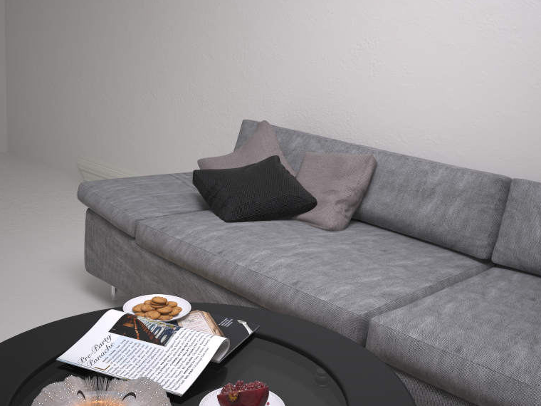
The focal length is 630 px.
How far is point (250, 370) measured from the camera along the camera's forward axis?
1.41 meters

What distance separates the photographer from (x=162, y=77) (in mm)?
4155

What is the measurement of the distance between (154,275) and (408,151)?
1.29 meters

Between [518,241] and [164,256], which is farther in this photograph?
[164,256]

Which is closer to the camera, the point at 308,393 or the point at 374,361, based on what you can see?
the point at 308,393

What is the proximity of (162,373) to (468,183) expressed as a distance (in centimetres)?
145

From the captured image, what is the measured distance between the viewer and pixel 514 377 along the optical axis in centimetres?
147

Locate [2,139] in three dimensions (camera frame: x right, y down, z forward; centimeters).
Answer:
(-234, -56, 579)

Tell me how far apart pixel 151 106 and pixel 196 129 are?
478 millimetres

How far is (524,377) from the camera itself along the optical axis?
146 centimetres

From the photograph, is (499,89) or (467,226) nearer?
(467,226)

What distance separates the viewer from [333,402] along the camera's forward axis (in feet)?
4.26

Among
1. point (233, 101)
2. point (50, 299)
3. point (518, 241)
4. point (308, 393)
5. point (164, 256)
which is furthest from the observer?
point (233, 101)

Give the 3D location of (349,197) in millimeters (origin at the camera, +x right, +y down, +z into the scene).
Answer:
(324, -22, 2557)

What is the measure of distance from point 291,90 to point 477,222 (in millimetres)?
1434

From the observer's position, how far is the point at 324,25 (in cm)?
318

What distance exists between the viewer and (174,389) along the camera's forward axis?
4.24 feet

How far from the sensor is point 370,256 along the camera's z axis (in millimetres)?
2220

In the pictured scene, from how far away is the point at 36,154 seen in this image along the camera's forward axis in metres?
5.47

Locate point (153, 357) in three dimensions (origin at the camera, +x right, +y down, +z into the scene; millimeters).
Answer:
(-250, 333, 1385)

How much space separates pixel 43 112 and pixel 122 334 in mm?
4260

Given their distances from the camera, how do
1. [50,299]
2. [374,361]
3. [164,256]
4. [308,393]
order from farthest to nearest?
[50,299] > [164,256] > [374,361] > [308,393]

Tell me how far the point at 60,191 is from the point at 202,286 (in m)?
2.68
